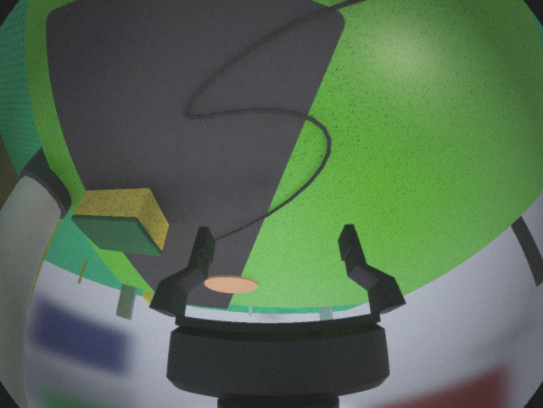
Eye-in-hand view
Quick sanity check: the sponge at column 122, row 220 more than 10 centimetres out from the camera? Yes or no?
Yes.
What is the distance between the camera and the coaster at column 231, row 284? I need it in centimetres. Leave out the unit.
34.8
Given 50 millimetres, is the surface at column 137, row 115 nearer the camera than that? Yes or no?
No.
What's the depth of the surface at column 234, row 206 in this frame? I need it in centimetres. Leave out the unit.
18.7
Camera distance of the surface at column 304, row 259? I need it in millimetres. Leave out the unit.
286
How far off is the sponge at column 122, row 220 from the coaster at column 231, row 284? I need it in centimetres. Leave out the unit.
25.8
